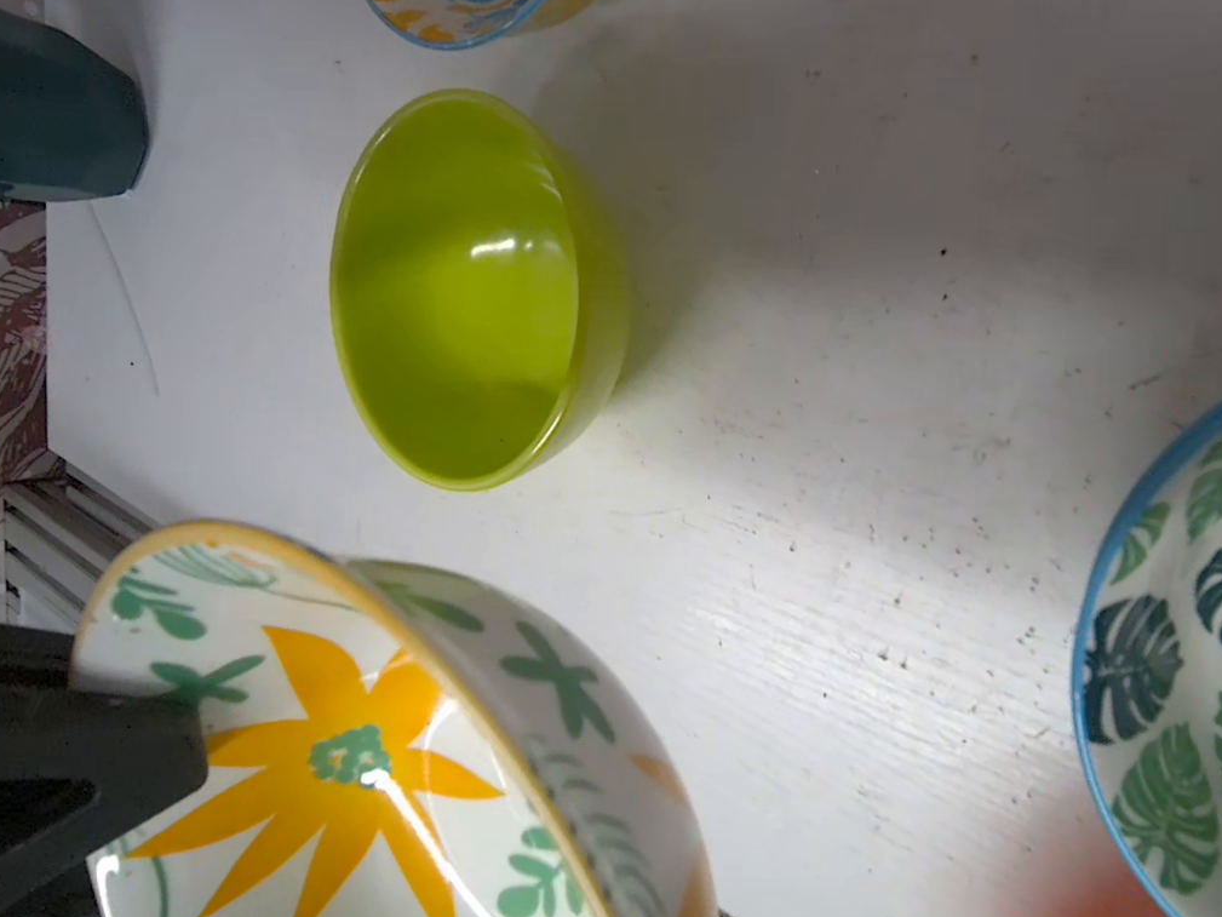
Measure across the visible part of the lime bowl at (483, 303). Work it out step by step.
True span ≈ 11.3 cm
Edge pixels: (376, 134), (562, 445)
Apparent span = √((562 - 376)² + (445 - 134)²) = 362 px
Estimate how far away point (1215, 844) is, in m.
0.161
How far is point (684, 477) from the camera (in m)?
0.280
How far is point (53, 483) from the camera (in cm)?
57.0
